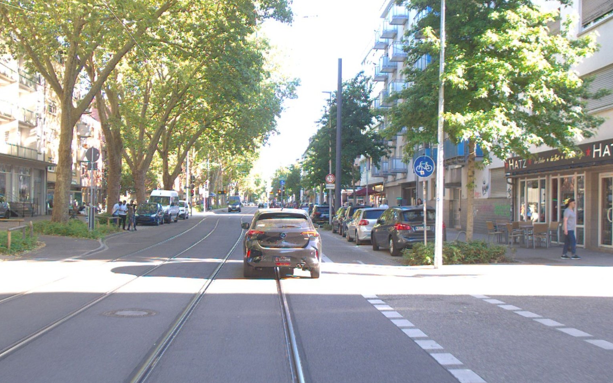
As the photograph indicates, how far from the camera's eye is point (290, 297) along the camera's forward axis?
10.7m

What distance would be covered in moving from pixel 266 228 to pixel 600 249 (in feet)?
41.3

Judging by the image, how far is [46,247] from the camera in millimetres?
22847

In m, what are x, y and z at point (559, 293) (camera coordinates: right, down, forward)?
(4.57, 1.76, 11.69)

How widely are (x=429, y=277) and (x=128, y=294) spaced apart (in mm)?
6923

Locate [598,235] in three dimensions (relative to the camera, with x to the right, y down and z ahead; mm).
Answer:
(9746, 1410, 21642)

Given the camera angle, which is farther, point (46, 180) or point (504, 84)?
point (46, 180)

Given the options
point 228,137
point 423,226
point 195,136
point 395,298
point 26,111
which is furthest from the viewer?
point 228,137

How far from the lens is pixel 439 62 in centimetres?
1747

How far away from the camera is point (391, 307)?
983cm

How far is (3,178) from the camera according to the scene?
172 feet

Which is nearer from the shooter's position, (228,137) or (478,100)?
(478,100)

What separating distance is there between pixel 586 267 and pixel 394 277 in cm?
549

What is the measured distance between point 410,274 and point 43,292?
26.9 feet

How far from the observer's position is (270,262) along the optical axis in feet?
42.8

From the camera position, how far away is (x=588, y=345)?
7120 mm

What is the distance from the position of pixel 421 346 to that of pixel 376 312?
2391 millimetres

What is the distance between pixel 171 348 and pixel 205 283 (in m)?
5.78

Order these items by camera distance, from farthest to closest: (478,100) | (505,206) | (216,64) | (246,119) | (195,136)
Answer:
(195,136) > (246,119) > (216,64) > (505,206) > (478,100)

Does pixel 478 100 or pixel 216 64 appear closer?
pixel 478 100

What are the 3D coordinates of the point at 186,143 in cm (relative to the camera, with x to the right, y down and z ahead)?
(-1452, -550, 7687)

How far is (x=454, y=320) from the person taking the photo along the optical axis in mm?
8732

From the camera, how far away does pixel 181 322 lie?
854cm
